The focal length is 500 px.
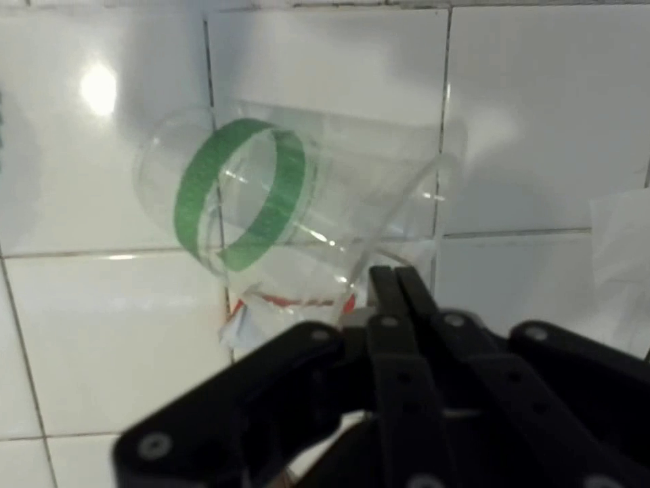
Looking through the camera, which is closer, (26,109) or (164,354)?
(26,109)

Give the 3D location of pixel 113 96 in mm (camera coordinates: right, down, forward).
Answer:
(-98, -68, 227)

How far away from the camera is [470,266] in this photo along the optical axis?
0.273 meters

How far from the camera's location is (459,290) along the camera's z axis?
277mm

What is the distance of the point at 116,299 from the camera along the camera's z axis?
25.9 centimetres

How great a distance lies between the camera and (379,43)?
9.09 inches

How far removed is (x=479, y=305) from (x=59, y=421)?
248 millimetres

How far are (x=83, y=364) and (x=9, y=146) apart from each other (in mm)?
120

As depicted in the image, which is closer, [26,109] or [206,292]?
[26,109]

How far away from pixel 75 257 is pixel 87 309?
29 millimetres

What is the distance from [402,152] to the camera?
24.9cm

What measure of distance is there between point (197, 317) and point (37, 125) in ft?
0.399

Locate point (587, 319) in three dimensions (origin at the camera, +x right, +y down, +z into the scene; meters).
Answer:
(0.151, 0.043, 0.291)

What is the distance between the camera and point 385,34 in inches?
9.05

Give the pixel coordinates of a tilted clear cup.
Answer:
(291, 180)

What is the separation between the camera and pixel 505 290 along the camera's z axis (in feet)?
0.919

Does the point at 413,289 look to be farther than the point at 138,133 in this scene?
No

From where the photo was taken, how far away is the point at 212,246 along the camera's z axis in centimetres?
25.2
